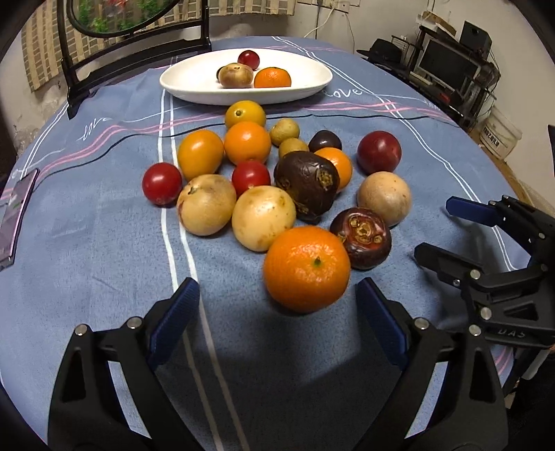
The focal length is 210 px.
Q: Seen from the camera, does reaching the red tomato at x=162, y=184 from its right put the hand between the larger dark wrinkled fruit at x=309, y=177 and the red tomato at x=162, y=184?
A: yes
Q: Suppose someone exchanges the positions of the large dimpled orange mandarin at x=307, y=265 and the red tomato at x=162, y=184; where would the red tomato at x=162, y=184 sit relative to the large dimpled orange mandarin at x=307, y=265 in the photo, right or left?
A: right
